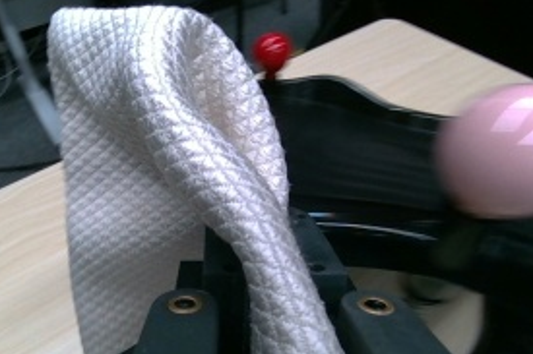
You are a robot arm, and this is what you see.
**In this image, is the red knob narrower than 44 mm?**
Yep.

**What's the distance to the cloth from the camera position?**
83 mm.

